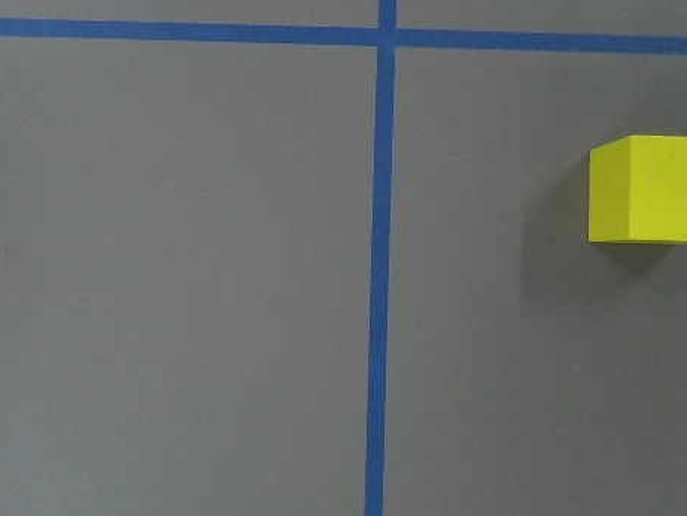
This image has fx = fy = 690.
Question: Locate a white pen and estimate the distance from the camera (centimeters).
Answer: Not in view

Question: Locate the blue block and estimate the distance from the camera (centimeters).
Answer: Not found

